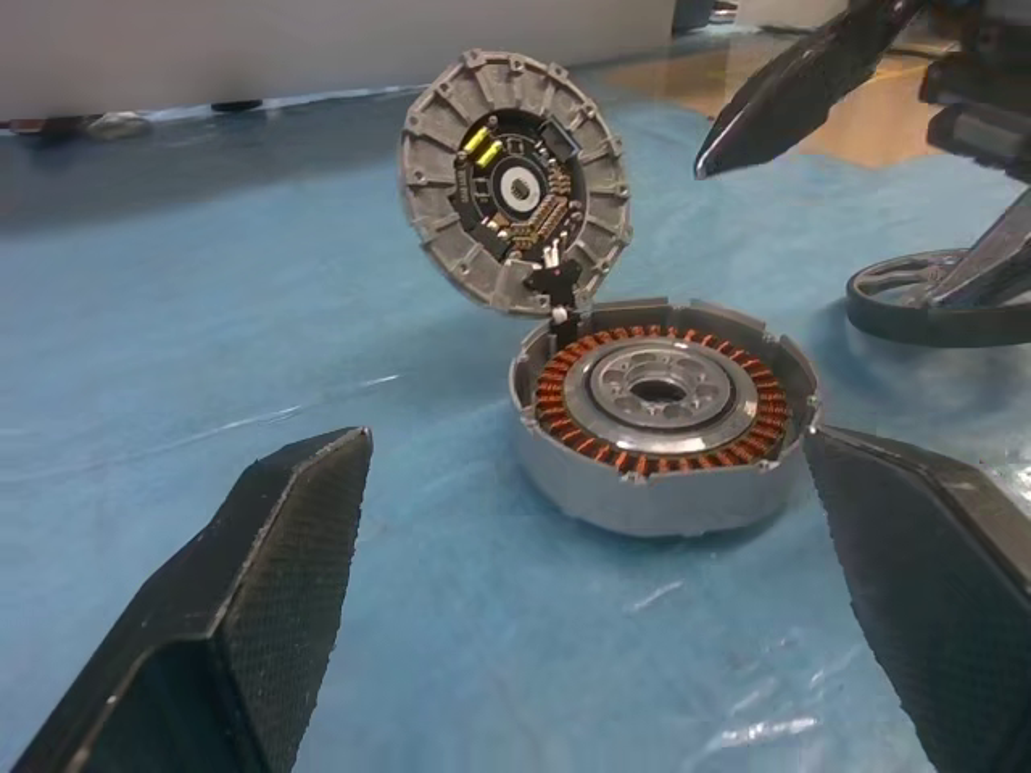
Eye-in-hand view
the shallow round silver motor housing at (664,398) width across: 3 in
